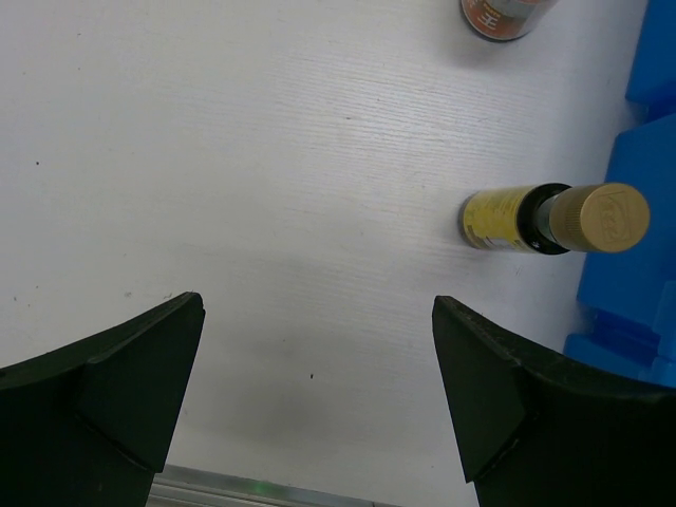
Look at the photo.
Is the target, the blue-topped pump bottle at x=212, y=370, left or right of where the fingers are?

not in view

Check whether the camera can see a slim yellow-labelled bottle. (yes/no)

yes

